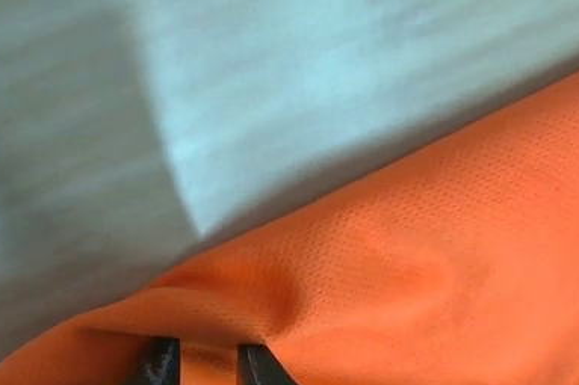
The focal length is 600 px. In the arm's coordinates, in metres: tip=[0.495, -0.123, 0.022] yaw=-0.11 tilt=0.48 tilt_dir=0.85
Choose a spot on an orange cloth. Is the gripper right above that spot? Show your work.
Orange cloth: pixel (510, 280)
Where the gripper would land: (210, 341)
Error right in the image ~ 0.082 m
Error up in the image ~ 0.009 m
Image right, in the arm's axes = (cos(yaw), sin(yaw)) = (cos(-0.11), sin(-0.11)) = (0.994, -0.110)
Image up, in the arm's axes = (-sin(yaw), cos(yaw)) = (0.110, 0.994)
Move = error right * image right + error up * image up = 0.082 * (0.994, -0.110) + 0.009 * (0.110, 0.994) = (0.082, 0.000) m
New position = tip + move = (0.495, -0.123) + (0.082, 0.000) = (0.577, -0.123) m
Length of the move = sqrt(0.082**2 + 0.000**2) = 0.082 m
Lined up (within 0.02 m)? 0.082 >= 0.02, so no
